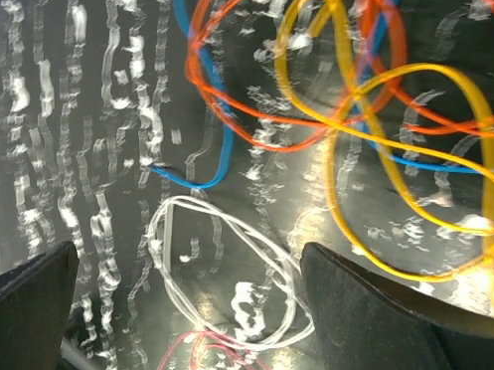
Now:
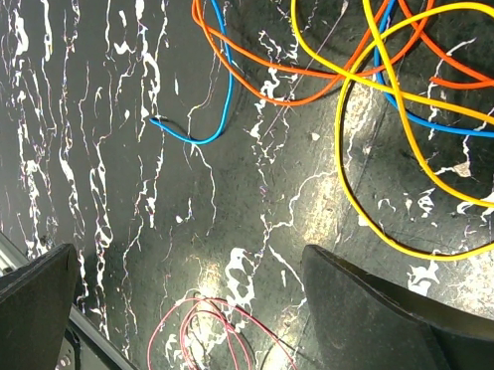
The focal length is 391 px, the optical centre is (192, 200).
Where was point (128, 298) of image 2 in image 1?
[136, 339]
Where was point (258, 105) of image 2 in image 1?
[252, 151]
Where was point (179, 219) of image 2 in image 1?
[184, 258]
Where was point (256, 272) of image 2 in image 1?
[265, 303]
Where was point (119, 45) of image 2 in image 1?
[116, 101]
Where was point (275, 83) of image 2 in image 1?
[266, 131]
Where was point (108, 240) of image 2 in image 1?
[113, 283]
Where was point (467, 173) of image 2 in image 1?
[449, 204]
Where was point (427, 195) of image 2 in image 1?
[414, 224]
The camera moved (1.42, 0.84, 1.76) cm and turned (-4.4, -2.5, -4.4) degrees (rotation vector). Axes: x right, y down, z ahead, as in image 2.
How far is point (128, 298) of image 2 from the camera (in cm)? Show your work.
Match in image 1: (136, 339)
Lens distortion: small
Corrected for the turn = (136, 339) rotated by (4.4, 2.5, 4.4) degrees = (145, 301)
Parallax in x = 145 − 128 = 17 px
Pixels from centre = 145 − 192 = -47 px
Depth = (focal length × move right − pixels from centre × move ahead) / parallax = (391 × 1.42 − (-47) × 1.76) / 17 = (555.22 − (-82.72)) / 17 = 637.94 / 17 = 37.5 cm
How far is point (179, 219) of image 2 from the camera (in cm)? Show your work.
Match in image 1: (184, 258)
Lens distortion: small
Corrected for the turn = (184, 258) rotated by (4.4, 2.5, 4.4) degrees = (198, 227)
Parallax in x = 198 − 179 = 19 px
Pixels from centre = 198 − 192 = 6 px
Depth = (focal length × move right − pixels from centre × move ahead) / parallax = (391 × 1.42 − 6 × 1.76) / 19 = (555.22 − 10.56) / 19 = 544.66 / 19 = 28.7 cm
